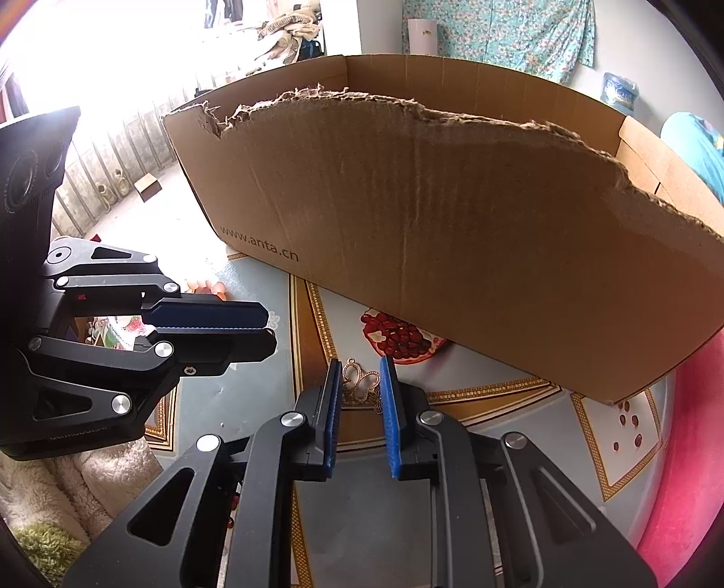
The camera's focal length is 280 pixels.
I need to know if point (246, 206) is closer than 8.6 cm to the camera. No
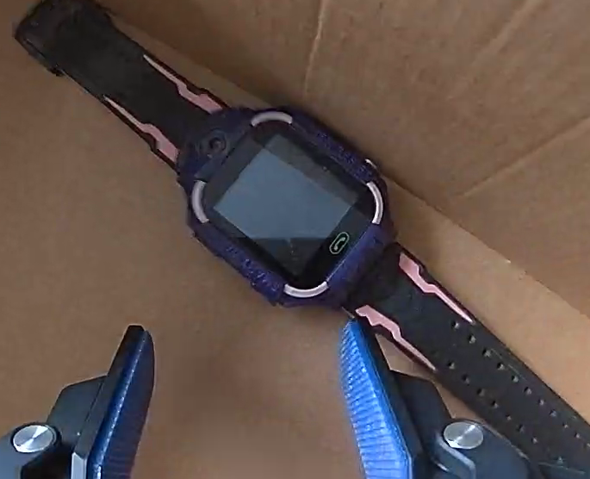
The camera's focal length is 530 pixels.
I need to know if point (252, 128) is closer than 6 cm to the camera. No
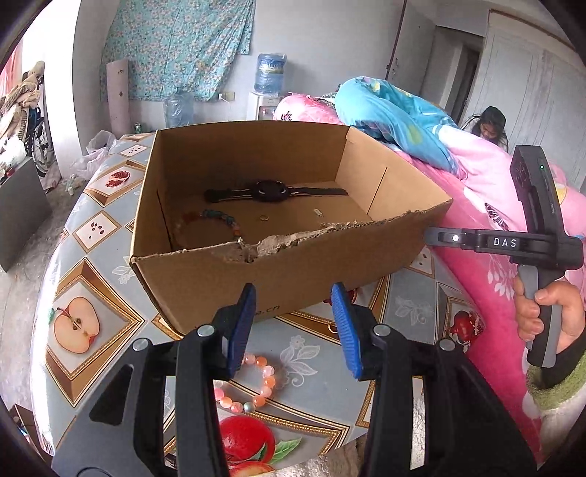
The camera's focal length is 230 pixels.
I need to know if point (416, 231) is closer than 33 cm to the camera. Yes
